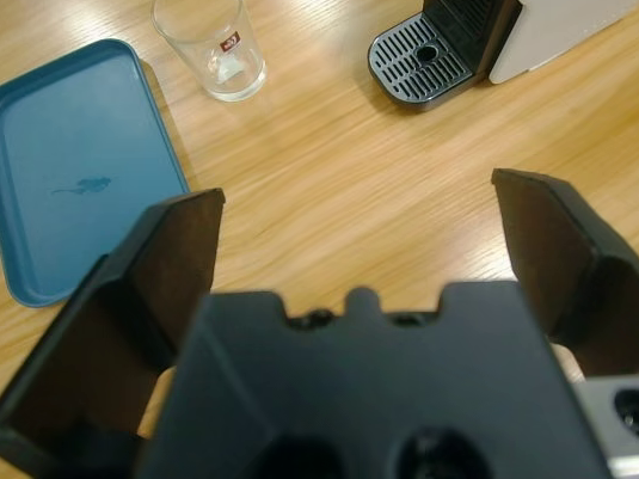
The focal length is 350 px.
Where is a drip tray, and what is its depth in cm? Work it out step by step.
Pixel: (416, 66)
Edges: (387, 31), (441, 96)
Span in the image = sqrt((441 - 387)^2 + (96 - 31)^2) = 85 px
Actual span: about 8.1 cm
Depth = focal length * actual span / span in the image = 350 * 8.1 / 85 = 33.4 cm
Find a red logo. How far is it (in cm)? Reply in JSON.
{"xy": [233, 40], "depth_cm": 28.3}
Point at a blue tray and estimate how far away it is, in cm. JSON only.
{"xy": [79, 157], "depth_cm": 34.0}
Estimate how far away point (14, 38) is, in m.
0.379
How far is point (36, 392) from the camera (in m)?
0.055
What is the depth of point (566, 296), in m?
0.081
